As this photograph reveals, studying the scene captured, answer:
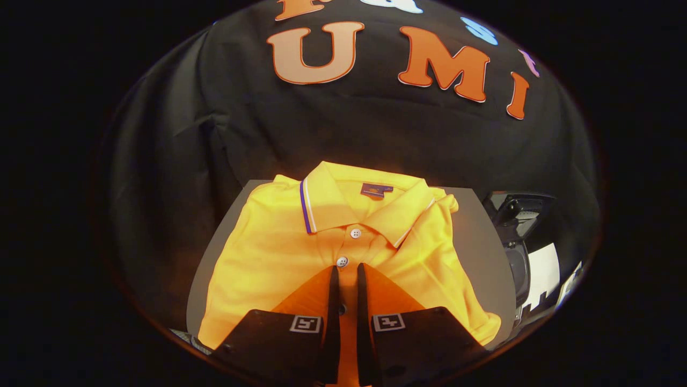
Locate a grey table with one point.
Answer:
(475, 236)

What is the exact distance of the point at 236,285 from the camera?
134mm

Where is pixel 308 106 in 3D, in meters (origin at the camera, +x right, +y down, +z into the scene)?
(-0.141, -0.369, 0.525)

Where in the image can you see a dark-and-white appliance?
(519,242)

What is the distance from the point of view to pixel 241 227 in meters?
0.200

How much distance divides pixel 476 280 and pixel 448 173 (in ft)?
2.422

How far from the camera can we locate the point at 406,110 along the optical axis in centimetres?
52.6

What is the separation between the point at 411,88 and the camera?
44.8cm

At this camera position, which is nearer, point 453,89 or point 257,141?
point 453,89

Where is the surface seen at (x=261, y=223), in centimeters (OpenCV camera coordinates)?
(-11.4, 4.0, 20.6)

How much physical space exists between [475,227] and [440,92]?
1.826ft

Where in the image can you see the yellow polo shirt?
(268,258)

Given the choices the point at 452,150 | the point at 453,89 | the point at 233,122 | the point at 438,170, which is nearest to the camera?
the point at 453,89

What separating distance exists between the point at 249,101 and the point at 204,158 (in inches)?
11.76

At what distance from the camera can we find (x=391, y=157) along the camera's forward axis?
2.304ft

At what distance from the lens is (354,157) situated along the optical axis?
0.708 metres

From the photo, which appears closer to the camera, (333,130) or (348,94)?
(348,94)

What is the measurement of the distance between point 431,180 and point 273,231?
2.613ft

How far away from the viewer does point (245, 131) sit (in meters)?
0.576

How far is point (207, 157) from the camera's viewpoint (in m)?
0.473
